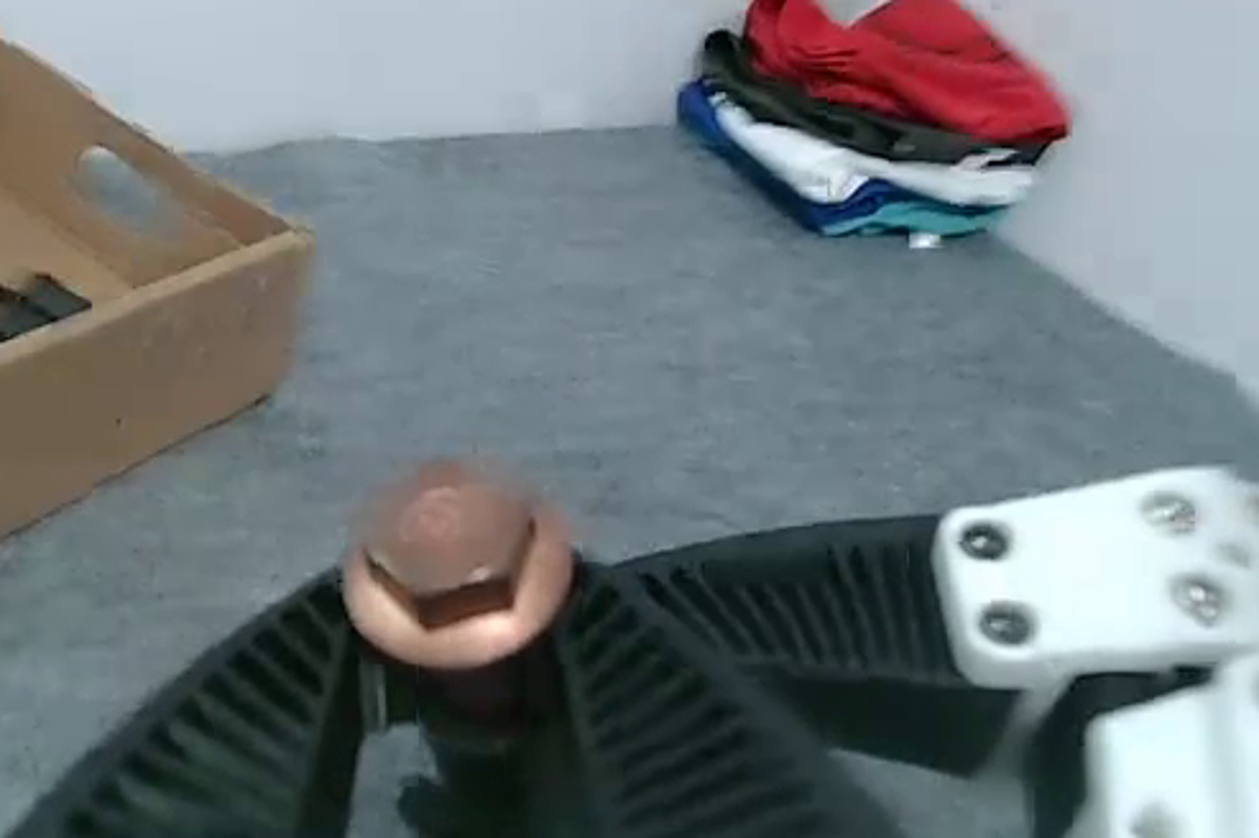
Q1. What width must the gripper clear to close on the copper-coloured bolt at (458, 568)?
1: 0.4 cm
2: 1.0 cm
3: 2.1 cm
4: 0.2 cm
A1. 3

